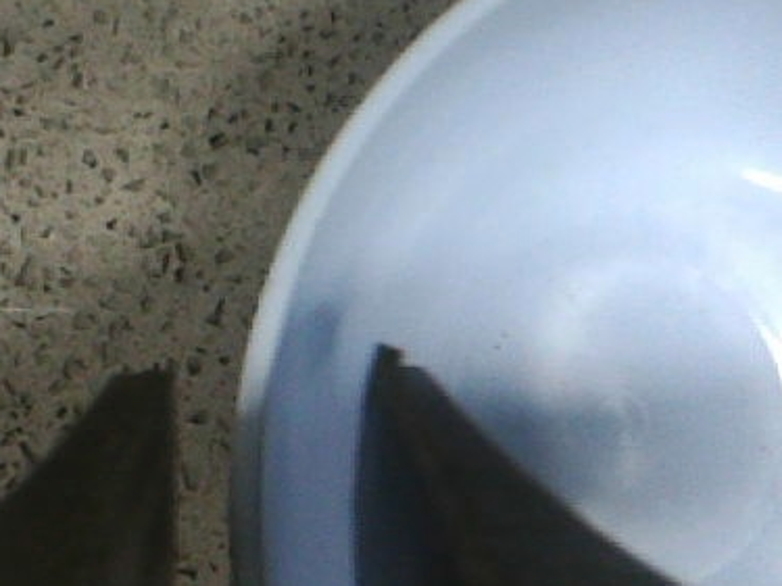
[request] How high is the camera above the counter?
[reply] roughly 0.159 metres
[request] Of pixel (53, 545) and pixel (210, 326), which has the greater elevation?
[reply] pixel (53, 545)
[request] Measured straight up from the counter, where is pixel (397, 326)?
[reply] roughly 0.017 metres
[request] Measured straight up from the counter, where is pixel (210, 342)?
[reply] roughly 0.000 metres
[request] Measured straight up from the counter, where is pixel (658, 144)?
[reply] roughly 0.016 metres
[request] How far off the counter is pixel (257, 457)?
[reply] roughly 0.054 metres
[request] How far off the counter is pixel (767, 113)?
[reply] roughly 0.023 metres
